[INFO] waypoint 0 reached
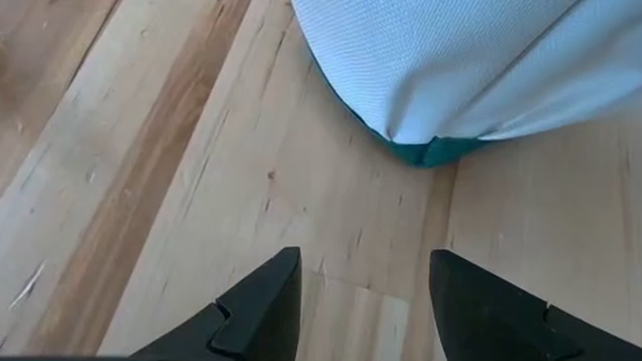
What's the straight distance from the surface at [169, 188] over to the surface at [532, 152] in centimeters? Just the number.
14.8
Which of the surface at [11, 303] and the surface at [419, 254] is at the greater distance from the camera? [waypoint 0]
surface at [419, 254]
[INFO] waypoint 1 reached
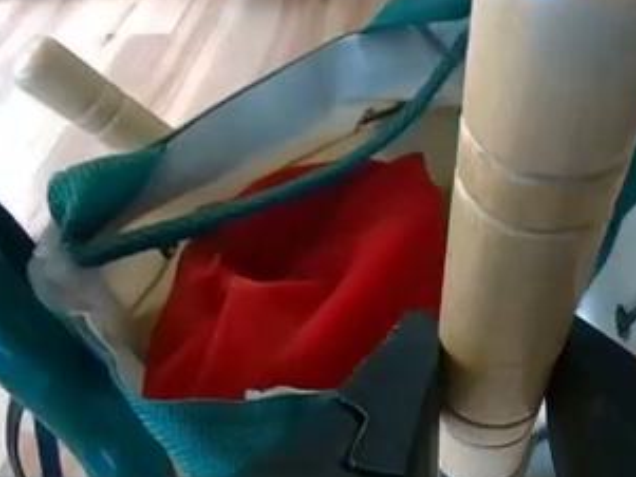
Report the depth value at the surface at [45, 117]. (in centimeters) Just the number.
49.5
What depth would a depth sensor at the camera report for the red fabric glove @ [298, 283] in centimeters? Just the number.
18.5
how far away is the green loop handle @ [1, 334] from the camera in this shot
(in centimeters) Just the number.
16.1
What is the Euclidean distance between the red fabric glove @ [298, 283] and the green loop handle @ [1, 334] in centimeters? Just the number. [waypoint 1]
6.9
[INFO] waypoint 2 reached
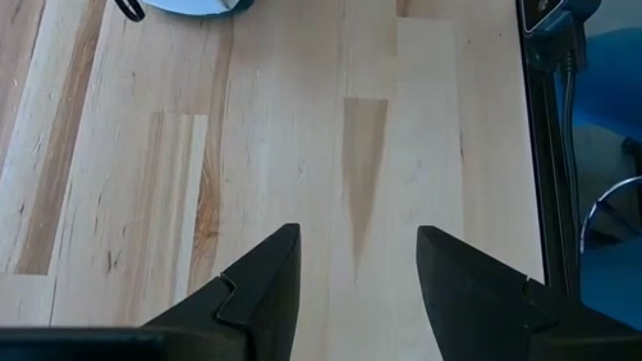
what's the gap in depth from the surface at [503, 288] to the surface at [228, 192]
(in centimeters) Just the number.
20.7
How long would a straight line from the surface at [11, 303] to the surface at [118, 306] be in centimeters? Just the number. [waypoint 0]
2.9
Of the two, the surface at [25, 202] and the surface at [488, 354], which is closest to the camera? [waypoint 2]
surface at [488, 354]
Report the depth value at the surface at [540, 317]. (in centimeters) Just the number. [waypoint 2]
6.2
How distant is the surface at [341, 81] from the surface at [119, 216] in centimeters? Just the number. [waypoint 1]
7.7
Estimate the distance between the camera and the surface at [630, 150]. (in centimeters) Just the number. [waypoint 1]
6.6
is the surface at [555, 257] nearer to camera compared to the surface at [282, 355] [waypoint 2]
No
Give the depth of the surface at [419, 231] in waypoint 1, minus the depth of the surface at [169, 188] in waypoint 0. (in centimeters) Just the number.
3.9
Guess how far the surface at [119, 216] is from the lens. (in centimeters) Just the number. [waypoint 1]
19.5
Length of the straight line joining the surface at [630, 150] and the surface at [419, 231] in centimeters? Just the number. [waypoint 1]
11.9
